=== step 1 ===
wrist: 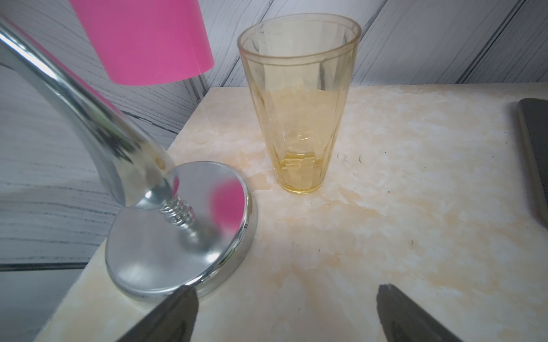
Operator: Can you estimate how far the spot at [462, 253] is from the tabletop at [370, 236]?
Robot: Close to 2.9 inches.
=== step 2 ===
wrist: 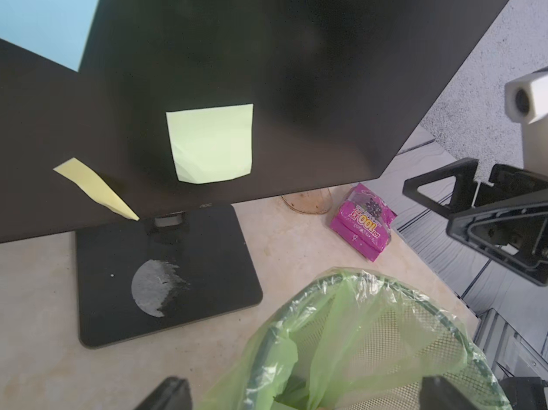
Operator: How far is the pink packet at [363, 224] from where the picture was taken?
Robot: It's about 24.4 inches away.
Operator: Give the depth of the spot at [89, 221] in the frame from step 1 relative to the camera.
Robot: Roughly 9.5 inches.
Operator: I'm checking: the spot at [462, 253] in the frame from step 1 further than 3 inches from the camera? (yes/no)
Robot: Yes.
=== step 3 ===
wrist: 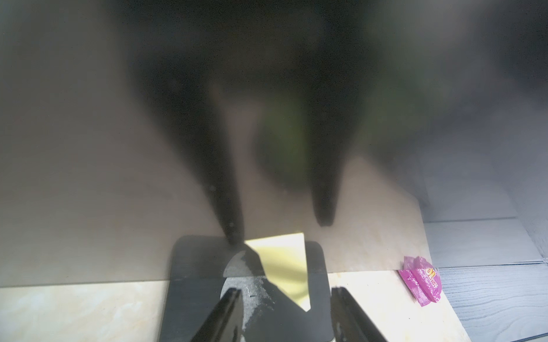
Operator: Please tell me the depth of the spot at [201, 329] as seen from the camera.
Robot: That's 2.5 inches.
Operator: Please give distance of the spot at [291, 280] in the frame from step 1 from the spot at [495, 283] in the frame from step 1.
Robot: Close to 6.3 inches.
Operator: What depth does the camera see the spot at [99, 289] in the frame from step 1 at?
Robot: About 6.5 inches from the camera.
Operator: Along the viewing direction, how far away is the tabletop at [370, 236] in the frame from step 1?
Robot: I'd say 7.1 inches.
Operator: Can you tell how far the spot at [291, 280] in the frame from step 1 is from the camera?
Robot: Its depth is about 6.4 inches.
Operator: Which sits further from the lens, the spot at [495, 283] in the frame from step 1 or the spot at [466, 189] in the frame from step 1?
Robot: The spot at [466, 189] in the frame from step 1, I'd say.
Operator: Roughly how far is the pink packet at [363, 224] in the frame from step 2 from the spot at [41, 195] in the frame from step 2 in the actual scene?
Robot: I'd say 20.9 inches.
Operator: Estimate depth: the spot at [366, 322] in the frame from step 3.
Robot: 2.6 inches.
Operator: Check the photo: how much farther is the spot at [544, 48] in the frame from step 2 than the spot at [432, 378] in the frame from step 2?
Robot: 16.3 inches more distance.
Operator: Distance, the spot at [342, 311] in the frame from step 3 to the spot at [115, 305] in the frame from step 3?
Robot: My estimate is 9.7 inches.
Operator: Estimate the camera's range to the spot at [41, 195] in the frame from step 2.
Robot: Close to 10.3 inches.
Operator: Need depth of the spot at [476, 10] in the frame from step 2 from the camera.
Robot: 11.7 inches or so.
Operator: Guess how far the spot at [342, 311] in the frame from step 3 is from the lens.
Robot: The depth is 2.9 inches.
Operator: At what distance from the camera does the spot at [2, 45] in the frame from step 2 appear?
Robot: Maybe 6.9 inches.
